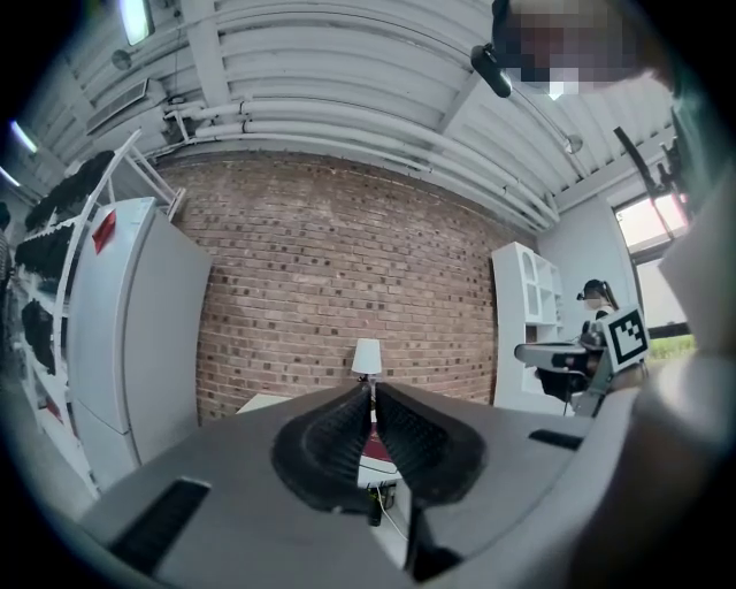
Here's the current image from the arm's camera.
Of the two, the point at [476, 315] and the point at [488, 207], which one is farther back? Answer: The point at [488, 207]
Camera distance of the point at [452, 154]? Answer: 1155mm
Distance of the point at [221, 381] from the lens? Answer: 764mm
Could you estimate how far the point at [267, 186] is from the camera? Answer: 1044mm
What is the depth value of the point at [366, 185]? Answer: 1245mm
